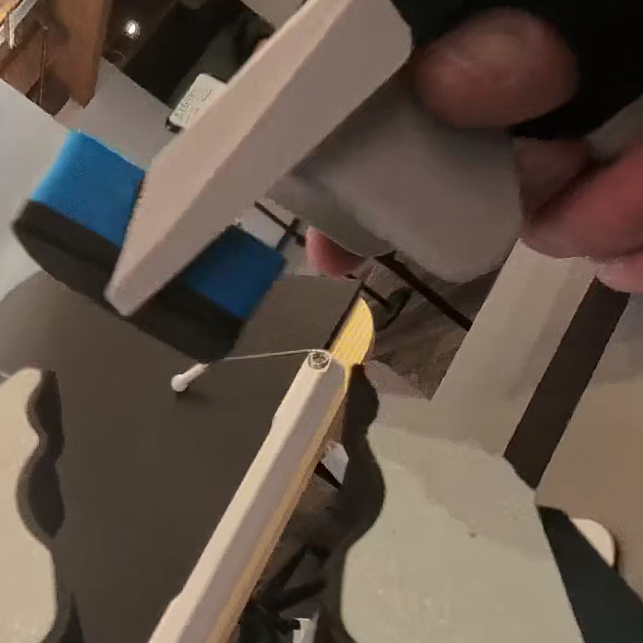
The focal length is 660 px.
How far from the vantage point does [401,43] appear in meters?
0.111

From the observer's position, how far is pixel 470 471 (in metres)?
0.100

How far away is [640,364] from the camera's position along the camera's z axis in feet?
1.485

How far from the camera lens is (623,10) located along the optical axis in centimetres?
11.8

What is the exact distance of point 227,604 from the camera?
0.961 ft

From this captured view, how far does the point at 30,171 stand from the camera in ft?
15.045

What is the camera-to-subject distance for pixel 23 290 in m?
0.563
